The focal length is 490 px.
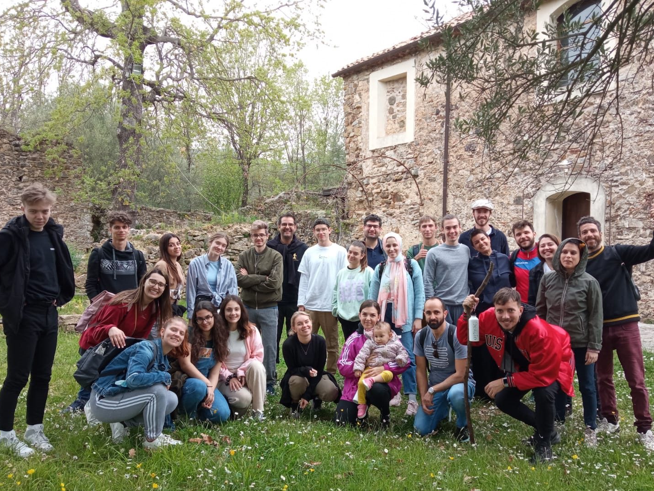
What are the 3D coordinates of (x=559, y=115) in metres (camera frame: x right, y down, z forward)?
(1.53, -0.86, 3.24)

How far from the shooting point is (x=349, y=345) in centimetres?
433

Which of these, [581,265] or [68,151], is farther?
[68,151]

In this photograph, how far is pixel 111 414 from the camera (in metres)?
3.31

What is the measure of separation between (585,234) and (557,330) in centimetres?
89

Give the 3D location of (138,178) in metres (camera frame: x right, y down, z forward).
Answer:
(-5.00, -1.76, 12.85)

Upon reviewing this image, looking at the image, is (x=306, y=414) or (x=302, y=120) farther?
(x=302, y=120)

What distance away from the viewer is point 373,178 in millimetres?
11310

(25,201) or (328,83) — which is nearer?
(25,201)

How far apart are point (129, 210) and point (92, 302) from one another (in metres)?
10.3

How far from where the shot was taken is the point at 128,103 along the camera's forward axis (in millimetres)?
12503

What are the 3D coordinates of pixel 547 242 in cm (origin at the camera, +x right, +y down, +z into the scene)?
(200, -3, 444)

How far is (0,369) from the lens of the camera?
5232 mm

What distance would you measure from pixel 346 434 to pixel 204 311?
5.04ft

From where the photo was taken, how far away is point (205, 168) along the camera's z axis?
72.0 feet

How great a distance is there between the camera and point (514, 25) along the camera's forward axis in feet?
12.4

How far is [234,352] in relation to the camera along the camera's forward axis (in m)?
4.29

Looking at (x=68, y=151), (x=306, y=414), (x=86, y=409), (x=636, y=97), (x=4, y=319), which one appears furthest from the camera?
(x=68, y=151)

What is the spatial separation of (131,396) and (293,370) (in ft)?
4.95

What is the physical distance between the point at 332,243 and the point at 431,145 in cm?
556

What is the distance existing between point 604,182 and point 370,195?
4.83 m

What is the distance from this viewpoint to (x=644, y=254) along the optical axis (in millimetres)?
3793

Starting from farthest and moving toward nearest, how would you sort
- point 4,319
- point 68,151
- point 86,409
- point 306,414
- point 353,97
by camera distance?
1. point 68,151
2. point 353,97
3. point 306,414
4. point 86,409
5. point 4,319
